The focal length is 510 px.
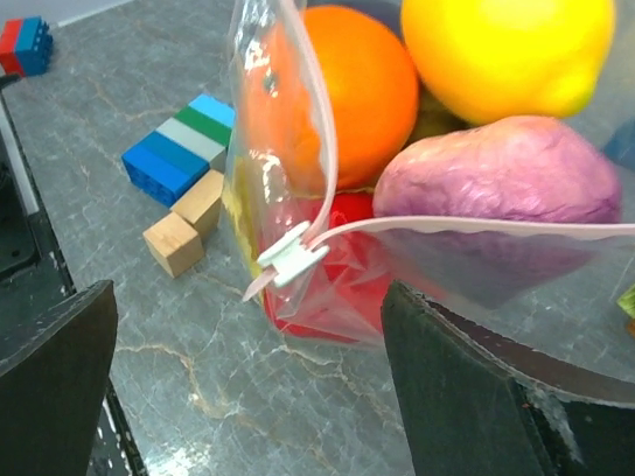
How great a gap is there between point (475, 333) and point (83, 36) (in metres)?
0.585

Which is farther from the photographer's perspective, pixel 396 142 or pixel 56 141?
pixel 56 141

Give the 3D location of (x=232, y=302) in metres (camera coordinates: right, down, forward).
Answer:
(-0.060, 0.046, 0.351)

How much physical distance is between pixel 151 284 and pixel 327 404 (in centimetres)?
15.1

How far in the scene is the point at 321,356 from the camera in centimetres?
33.1

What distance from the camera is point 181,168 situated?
382 millimetres

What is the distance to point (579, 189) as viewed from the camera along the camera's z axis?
5.83 inches

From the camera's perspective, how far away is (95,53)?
1.718ft

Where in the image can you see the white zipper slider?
(290, 257)

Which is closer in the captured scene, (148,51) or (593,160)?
(593,160)

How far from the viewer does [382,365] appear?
1.081ft

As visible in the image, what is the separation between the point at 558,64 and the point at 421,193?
0.063 m

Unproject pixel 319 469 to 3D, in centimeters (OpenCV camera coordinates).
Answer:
(0.0, 13.3, 29.2)

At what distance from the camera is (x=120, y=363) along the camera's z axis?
12.73 inches

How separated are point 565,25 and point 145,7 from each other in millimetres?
541

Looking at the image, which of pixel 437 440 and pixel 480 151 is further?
pixel 480 151

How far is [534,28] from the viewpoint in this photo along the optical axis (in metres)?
0.165

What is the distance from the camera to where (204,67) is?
0.507 m
